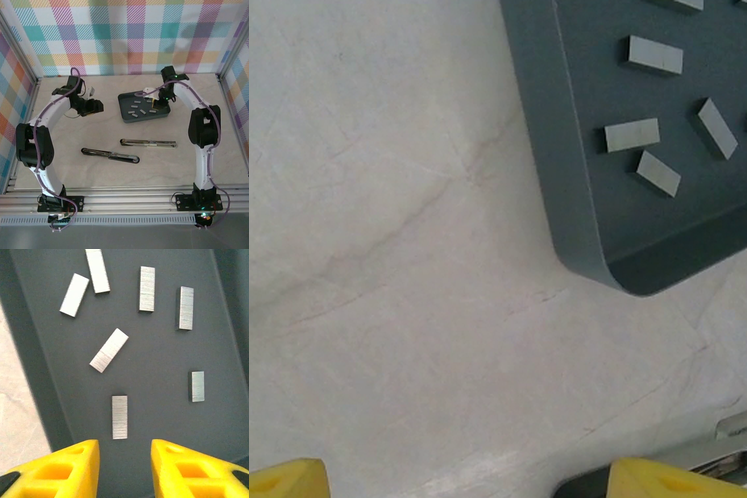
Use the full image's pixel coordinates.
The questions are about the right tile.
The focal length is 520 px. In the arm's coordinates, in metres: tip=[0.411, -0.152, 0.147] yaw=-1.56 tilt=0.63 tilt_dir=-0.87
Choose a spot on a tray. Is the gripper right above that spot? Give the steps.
Tray: pixel (577, 170)
Where the gripper would land: (308, 362)
Gap right in the picture ≈ 0.099 m
Gap up in the picture ≈ 0.075 m
Picture right, in the arm's axes = (cos(yaw), sin(yaw)) = (cos(-1.56), sin(-1.56)) = (0.011, -1.000)
Picture up, in the arm's axes = (-sin(yaw), cos(yaw)) = (1.000, 0.011)
Move = gap right × picture right + gap up × picture up = 0.099 × (0.011, -1.000) + 0.075 × (1.000, 0.011) = (0.076, -0.098) m
New position = tip + move = (0.411, -0.152) + (0.076, -0.098) = (0.487, -0.250) m
Distance to move = √(0.076² + (-0.098)²) = 0.124 m
Lined up (within 0.02 m)? 0.124 ≥ 0.02, so no
